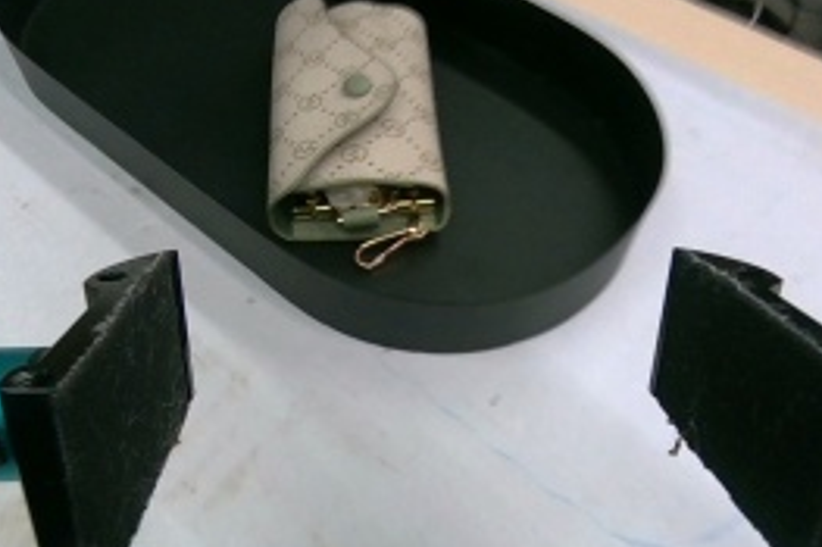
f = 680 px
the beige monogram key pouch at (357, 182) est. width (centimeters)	6
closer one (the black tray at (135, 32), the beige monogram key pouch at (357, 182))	beige monogram key pouch
